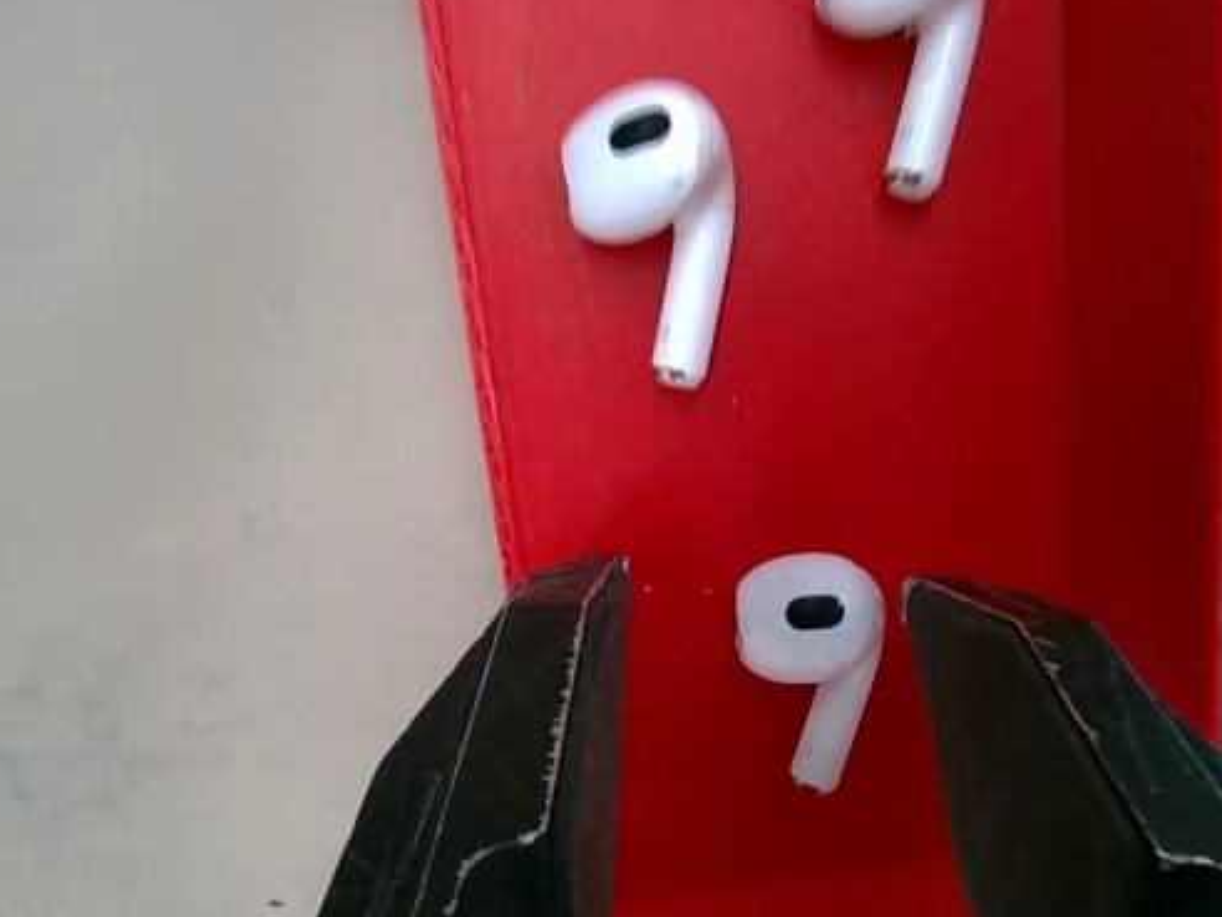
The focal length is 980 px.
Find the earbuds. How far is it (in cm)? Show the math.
Position in the image: (805, 644)
Edge pixels: (809, 552), (809, 786)
Size in pixels = 786 − 552 = 234 px
Actual size ≈ 3.0 cm
Distance from the camera = focal length × actual size / size in pixels = 980 × 3.0 / 234 = 12.6 cm
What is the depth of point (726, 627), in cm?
12.8
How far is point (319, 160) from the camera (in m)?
0.109
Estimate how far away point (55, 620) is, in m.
0.120
